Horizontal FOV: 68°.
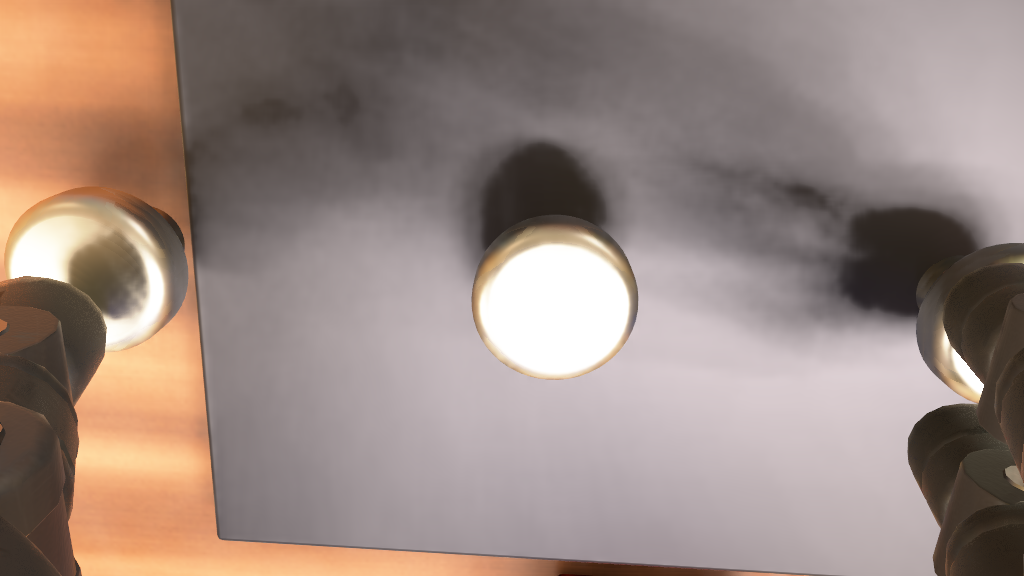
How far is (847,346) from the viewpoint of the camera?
0.20 meters

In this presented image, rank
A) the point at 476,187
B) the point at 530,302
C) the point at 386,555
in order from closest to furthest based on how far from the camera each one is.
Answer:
the point at 530,302 < the point at 476,187 < the point at 386,555

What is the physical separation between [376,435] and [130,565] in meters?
0.10

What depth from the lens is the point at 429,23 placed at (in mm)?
171

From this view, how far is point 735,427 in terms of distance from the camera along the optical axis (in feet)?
0.67

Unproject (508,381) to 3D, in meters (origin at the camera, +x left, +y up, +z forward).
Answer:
(0.001, -0.025, 0.201)

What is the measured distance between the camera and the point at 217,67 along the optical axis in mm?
175

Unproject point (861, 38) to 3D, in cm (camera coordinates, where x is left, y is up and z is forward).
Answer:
(-7.8, 5.6, 17.0)

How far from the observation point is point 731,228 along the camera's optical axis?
186 mm

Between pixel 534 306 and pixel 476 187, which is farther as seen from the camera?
pixel 476 187

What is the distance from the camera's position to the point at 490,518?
21.6cm

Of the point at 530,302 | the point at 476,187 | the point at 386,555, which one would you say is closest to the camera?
the point at 530,302

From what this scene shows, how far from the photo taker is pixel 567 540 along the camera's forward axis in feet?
0.71

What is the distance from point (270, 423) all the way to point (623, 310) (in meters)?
0.10

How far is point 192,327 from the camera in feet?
0.70

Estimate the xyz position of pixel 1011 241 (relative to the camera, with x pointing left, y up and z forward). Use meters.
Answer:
(-0.121, 0.011, 0.186)

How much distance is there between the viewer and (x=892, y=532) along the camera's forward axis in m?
0.21

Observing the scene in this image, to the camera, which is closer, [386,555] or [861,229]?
[861,229]

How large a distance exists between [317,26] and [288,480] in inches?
4.75

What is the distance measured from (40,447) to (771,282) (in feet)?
0.52

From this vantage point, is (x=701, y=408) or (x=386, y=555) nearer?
(x=701, y=408)

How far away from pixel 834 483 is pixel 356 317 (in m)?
0.14

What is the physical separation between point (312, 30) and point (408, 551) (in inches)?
5.64
